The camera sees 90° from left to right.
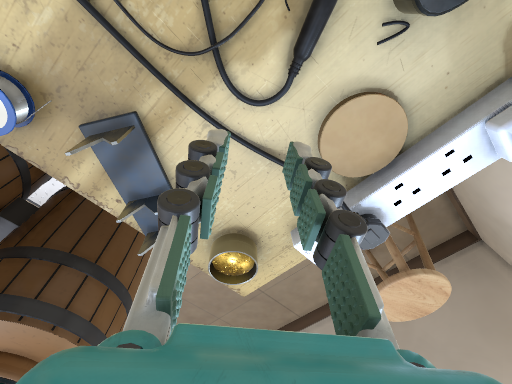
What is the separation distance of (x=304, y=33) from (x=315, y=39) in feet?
0.034

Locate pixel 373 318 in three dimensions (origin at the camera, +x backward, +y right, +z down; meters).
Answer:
(-0.067, 0.031, 0.033)

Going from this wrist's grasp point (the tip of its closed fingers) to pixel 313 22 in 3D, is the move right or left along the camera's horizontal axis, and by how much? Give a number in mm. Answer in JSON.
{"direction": "right", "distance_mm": 44}

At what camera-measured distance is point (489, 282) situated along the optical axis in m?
1.200

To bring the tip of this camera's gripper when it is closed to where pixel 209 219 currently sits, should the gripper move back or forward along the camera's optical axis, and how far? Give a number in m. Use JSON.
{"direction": "back", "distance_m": 0.046}

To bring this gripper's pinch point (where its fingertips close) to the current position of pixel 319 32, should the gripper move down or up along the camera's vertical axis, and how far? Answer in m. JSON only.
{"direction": "up", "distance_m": 0.115}

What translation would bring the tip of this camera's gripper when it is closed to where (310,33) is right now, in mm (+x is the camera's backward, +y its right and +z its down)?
(-59, 43, -113)

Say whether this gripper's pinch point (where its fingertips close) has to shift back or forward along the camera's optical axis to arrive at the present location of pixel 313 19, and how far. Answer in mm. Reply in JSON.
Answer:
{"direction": "forward", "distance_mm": 54}

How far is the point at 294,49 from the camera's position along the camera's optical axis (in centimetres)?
21.9

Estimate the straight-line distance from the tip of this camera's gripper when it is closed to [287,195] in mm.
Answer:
169

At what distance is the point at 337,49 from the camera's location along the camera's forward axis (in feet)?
0.754

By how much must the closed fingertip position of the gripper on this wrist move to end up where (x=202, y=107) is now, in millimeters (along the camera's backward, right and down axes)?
(-104, -54, -68)

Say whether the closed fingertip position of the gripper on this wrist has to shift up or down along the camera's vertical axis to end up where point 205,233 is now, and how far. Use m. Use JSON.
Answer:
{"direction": "down", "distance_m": 0.032}

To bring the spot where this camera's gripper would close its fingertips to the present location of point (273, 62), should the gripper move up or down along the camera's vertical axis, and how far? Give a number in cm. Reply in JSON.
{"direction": "up", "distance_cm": 10.3}

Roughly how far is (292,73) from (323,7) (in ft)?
0.169

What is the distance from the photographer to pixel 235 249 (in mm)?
315

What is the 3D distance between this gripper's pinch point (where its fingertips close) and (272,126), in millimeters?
129

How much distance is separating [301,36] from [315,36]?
1.1 cm

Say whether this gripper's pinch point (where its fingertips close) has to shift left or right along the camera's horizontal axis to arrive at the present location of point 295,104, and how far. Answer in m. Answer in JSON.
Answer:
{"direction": "right", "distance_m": 0.038}

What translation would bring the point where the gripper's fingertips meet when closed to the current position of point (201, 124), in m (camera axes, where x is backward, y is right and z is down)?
(-0.113, -0.057, -0.054)
